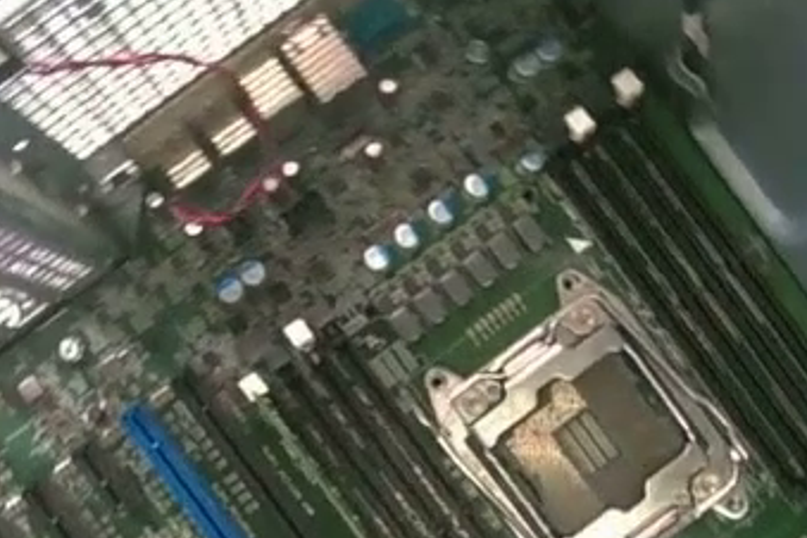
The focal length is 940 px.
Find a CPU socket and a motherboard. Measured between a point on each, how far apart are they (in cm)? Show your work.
CPU socket: at (579, 429), depth: about 31.8 cm
Motherboard: at (467, 422), depth: about 31.4 cm
Gap in the image plane: about 3.8 cm
Depth gap = 31.8 - 31.4 = 0.4 cm
Straight-line distance = sqrt(gap in the image plane^2 + depth gap^2) = sqrt(3.8^2 + 0.4^2) = 3.8 cm
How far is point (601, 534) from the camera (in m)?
0.316
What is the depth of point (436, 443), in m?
0.316
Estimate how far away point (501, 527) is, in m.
0.318
